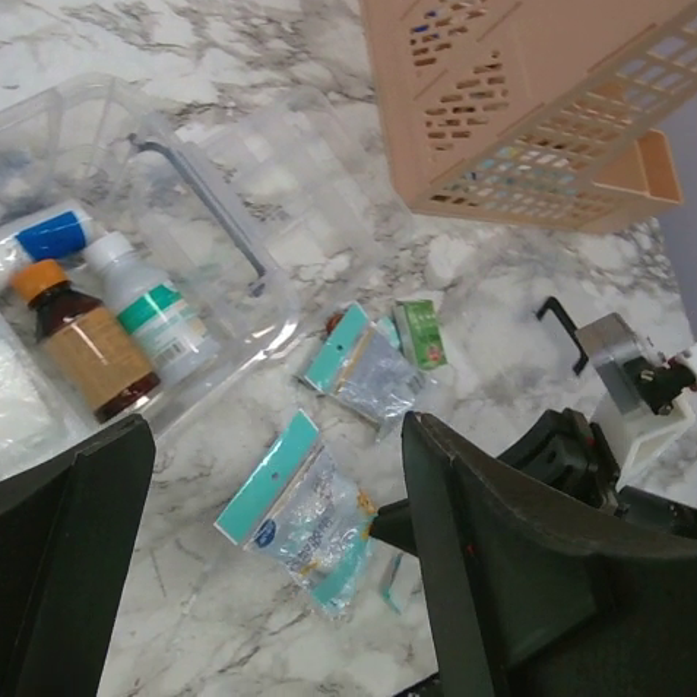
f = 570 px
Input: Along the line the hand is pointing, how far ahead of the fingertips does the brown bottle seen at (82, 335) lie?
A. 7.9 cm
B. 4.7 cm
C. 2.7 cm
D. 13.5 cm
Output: D
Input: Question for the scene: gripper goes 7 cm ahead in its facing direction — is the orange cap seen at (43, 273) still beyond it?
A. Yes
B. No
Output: A
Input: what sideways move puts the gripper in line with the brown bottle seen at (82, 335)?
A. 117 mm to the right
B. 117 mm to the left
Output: B
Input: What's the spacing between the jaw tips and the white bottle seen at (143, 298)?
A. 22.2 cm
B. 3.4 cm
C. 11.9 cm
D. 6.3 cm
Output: A
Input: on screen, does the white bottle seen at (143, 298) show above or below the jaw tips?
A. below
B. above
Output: B
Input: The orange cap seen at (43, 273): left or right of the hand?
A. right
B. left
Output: B
